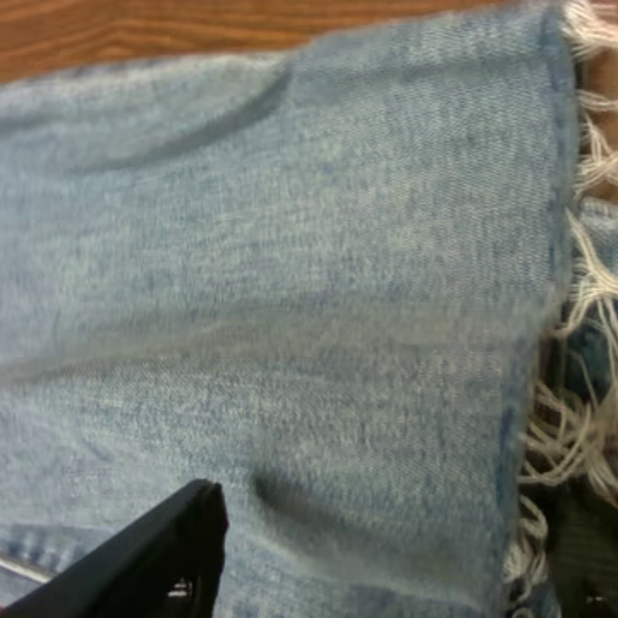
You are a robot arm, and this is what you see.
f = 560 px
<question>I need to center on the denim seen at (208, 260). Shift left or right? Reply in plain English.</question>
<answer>To grasp the denim seen at (208, 260), the jaws have to slide left.</answer>
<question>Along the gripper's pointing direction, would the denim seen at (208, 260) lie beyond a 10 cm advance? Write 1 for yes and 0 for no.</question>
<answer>0</answer>
